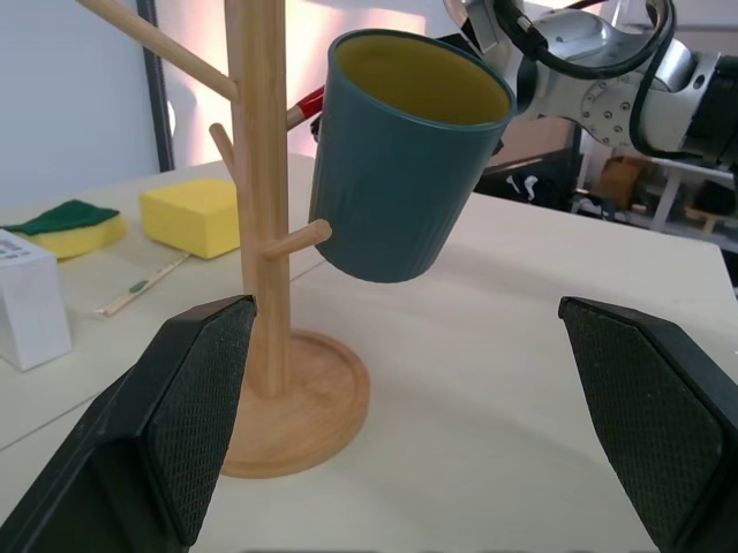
- Could you estimate how far the spot at (x=409, y=154) is from the camera?
- Around 0.188 m
- What's the extra depth of the spot at (x=317, y=211) beyond the spot at (x=248, y=313)?
- Around 0.145 m
- Now find how far the spot at (x=409, y=154) is from the spot at (x=204, y=263).
- Around 0.334 m
- Which has more distance from the camera: the spot at (x=204, y=263) or the spot at (x=552, y=52)?
- The spot at (x=204, y=263)
- Can you tell me which is farther away, the spot at (x=428, y=160) or the spot at (x=208, y=308)?
- The spot at (x=428, y=160)
- Estimate, in the real 3D scene, the distance from the spot at (x=317, y=211) to the spot at (x=208, y=308).
- Around 0.160 m
